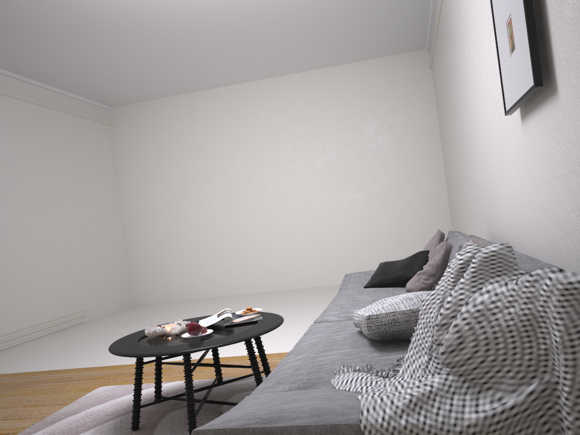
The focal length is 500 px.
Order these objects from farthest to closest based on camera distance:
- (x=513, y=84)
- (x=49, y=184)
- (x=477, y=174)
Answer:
(x=49, y=184)
(x=477, y=174)
(x=513, y=84)

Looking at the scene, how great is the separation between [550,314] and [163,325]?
2.28 metres

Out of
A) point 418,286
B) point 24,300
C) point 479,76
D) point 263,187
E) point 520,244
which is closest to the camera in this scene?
point 520,244

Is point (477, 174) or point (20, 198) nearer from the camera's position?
point (477, 174)

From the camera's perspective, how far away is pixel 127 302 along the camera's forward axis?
7.93 meters

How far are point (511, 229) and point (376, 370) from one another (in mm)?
1723

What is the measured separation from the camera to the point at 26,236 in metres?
6.02

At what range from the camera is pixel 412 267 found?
3326 millimetres

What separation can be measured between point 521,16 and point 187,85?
626cm

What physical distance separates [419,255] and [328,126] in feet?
14.1

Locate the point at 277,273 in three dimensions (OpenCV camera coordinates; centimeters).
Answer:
(-50, 85, 763)

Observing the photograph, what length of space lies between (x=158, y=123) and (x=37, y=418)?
5.72 metres

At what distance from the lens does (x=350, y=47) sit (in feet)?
22.0

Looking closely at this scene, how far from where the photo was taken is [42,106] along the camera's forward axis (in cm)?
657

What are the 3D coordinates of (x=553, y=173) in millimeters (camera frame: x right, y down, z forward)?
(959, -177, 1975)

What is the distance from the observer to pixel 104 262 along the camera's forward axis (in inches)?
294

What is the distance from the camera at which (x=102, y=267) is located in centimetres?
741

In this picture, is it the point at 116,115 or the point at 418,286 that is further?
the point at 116,115

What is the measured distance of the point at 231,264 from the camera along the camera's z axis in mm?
7767

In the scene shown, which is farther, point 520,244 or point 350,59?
point 350,59

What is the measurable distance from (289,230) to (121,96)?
325cm

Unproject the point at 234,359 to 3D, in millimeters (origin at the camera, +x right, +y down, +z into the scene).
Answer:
(-571, 1069, 3781)

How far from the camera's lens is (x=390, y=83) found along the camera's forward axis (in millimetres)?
7259
